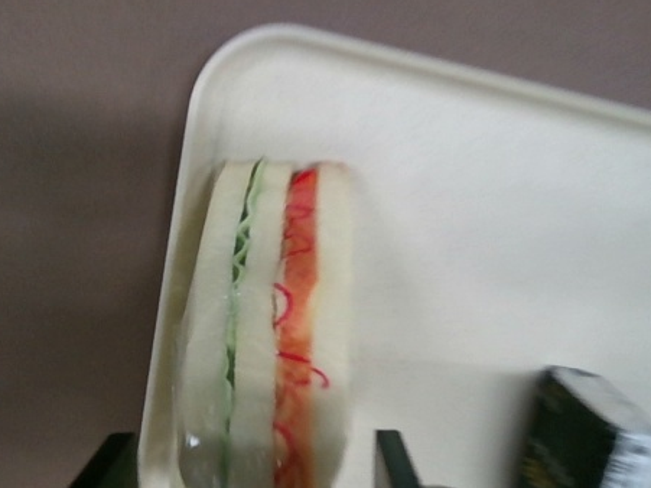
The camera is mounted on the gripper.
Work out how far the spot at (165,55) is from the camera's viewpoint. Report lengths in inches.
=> 8.4 inches
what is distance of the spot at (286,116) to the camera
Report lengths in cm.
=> 22.0 centimeters
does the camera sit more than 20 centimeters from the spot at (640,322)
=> yes
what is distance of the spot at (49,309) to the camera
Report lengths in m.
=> 0.229 meters
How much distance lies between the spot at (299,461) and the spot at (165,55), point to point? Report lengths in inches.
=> 6.1 inches
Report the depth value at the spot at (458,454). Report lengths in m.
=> 0.252 meters
